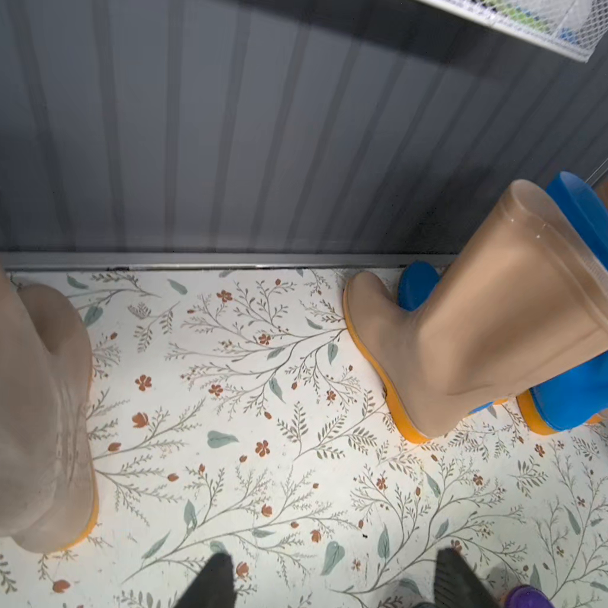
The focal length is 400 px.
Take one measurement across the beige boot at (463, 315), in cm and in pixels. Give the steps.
True size ≈ 26.6 cm
Edge pixels: (372, 364), (589, 250)
Size in the image = √((589 - 372)² + (364 - 250)²) = 245 px
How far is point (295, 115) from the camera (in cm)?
44.0
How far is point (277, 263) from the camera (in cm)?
57.2
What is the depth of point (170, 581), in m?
0.343
